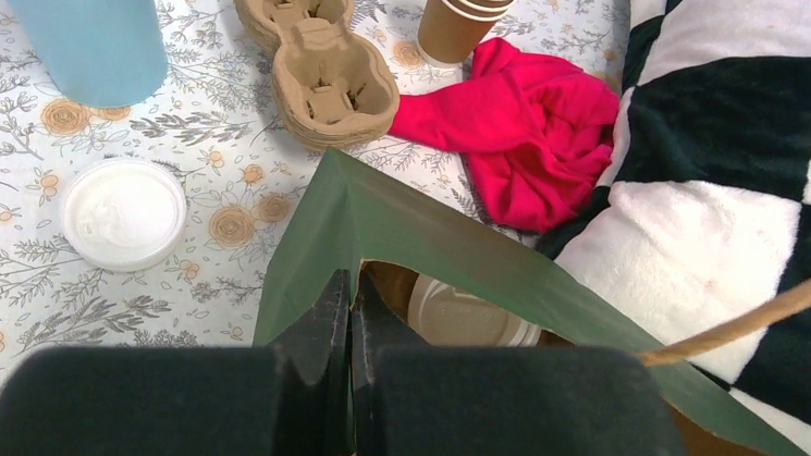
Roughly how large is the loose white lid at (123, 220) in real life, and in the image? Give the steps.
Actual span ≈ 9.3 cm
Edges: (123, 159), (123, 271)
Span in the image = 271 - 159 = 112 px
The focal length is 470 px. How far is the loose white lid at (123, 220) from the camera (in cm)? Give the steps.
Distance = focal length × actual span / span in the image = 470 × 9.3 / 112 = 39.0 cm
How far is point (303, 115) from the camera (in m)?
0.40
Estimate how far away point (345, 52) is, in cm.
44.6
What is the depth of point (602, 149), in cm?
46.9
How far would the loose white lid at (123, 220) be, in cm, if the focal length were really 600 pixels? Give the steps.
Distance = focal length × actual span / span in the image = 600 × 9.3 / 112 = 49.8 cm
